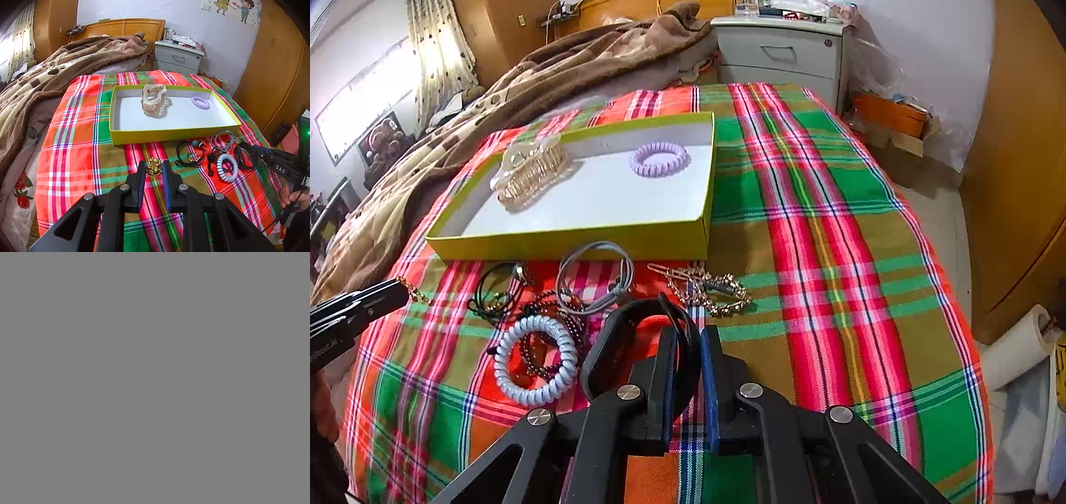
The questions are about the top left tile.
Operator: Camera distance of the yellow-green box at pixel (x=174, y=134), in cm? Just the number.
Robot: 19.5
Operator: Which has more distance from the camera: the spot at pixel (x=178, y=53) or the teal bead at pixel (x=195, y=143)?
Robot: spot at pixel (x=178, y=53)
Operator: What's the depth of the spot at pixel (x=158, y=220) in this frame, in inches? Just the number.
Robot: 4.8
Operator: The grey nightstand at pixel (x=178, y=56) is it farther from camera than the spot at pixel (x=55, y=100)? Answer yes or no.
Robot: yes
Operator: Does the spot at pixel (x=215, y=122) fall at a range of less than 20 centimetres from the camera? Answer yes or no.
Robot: no
